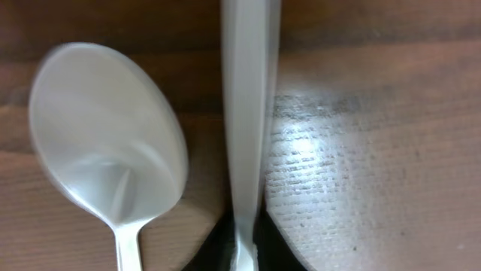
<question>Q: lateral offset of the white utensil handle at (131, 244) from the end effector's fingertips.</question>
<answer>left: 1.8 in</answer>
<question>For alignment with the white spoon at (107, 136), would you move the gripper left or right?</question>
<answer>left</answer>
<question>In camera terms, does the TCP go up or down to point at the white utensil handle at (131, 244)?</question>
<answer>down</answer>
